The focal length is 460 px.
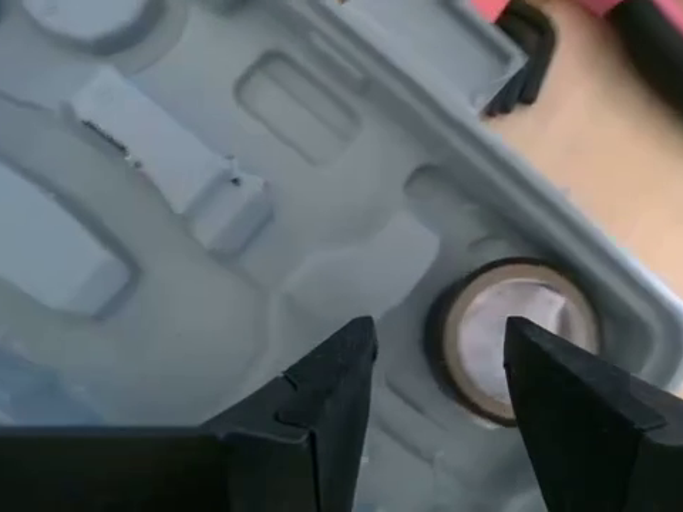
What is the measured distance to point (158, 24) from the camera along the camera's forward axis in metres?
0.129

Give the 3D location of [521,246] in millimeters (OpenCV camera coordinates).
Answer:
(52, -3, 128)

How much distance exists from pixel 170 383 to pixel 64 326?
3.0cm

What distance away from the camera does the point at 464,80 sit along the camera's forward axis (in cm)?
12.5

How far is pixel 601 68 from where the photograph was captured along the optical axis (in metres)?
0.141

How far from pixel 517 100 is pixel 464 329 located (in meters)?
0.072

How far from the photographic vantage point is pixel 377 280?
12.3cm

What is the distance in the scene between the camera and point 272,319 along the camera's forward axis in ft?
0.407

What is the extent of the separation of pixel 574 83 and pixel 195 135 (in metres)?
0.115

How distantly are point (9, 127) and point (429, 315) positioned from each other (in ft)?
0.394

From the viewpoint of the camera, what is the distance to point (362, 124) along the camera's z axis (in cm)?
12.9

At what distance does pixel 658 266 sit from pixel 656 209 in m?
0.018

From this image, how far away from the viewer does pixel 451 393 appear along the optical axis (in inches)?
4.85

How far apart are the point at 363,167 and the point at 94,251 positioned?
7.2 cm

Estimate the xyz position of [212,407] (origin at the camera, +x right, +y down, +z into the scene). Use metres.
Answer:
(-0.033, 0.040, 0.123)

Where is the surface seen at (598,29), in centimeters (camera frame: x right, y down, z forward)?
(8.3, -7.3, 14.1)

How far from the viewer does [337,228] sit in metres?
0.125

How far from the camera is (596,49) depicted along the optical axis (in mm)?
141
